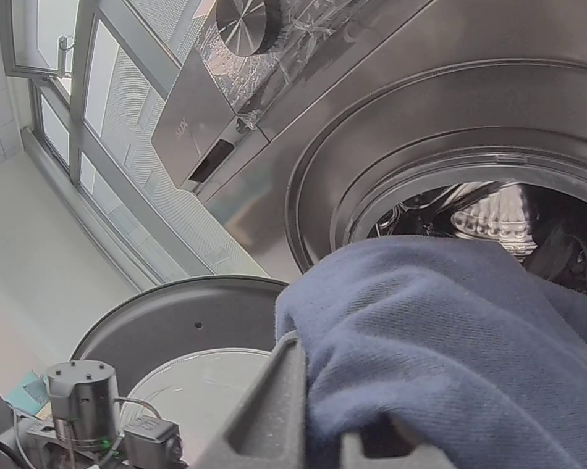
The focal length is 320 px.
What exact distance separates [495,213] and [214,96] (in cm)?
52.4

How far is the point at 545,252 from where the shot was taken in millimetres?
386

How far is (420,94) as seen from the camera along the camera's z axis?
186 mm

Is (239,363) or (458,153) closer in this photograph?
(458,153)

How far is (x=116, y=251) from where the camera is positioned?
3.482 m

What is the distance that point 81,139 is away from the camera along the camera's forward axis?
239.4cm

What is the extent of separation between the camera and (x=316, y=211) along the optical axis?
33.6 cm

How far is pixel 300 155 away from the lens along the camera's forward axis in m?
0.281

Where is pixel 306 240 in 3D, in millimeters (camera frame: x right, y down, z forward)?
(15, 8, 384)

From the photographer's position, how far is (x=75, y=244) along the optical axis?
336.7 cm

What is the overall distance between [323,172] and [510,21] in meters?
0.195

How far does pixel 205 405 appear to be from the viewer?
368 mm

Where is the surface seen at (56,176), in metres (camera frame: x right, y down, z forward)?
(-2.790, -0.560, 3.253)

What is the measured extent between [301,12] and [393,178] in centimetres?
14.6

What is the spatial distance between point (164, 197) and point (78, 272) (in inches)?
72.30

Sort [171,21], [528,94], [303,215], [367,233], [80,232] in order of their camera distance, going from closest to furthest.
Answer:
1. [528,94]
2. [367,233]
3. [303,215]
4. [171,21]
5. [80,232]

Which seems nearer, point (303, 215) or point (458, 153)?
point (458, 153)

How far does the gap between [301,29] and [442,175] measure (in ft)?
0.478

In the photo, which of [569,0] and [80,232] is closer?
[569,0]

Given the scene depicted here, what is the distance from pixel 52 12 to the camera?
1.573 meters

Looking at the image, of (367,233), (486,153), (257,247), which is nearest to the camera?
(486,153)

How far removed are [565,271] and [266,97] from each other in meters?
0.427

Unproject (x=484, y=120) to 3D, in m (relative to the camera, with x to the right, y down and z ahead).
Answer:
(0.125, -0.070, 0.179)
